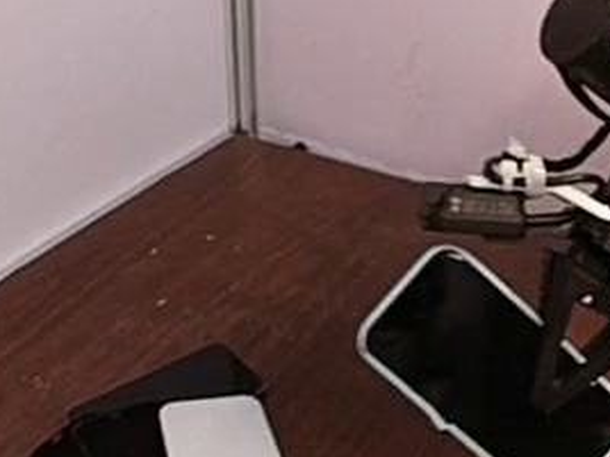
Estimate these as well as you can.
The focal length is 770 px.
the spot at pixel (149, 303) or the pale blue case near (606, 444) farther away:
spot at pixel (149, 303)
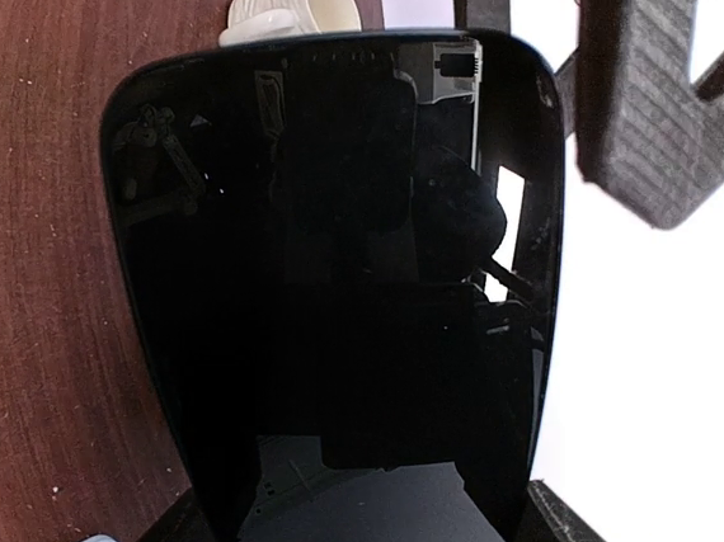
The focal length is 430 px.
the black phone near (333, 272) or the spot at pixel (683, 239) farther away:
spot at pixel (683, 239)
